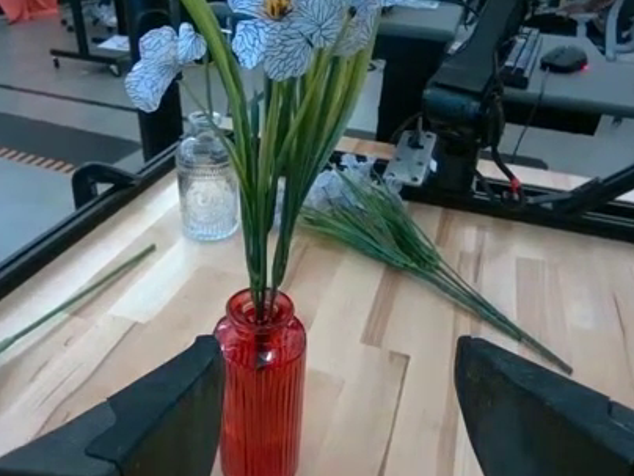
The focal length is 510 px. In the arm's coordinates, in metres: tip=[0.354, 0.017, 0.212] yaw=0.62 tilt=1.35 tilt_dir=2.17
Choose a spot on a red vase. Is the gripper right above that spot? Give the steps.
Red vase: at (259, 391)
Going straight down, the gripper lands: below the picture
Offset right in the picture ≈ -0.021 m
Offset up in the picture ≈ 0.107 m
Picture right, in the arm's axes = (cos(yaw), sin(yaw)) = (cos(0.62), sin(0.62)) = (0.814, 0.581)
Picture up, in the arm's axes = (-sin(yaw), cos(yaw)) = (-0.581, 0.814)
Move = offset right * picture right + offset up * picture up = -0.021 * (0.814, 0.581) + 0.107 * (-0.581, 0.814) = (-0.079, 0.075) m
Target = tip + move = (0.354, 0.017) + (-0.079, 0.075) = (0.275, 0.092) m
Length of the move = sqrt((-0.079)^2 + 0.075^2) = 0.109 m
Lined up (within 0.02 m)? 0.109 >= 0.02, so no
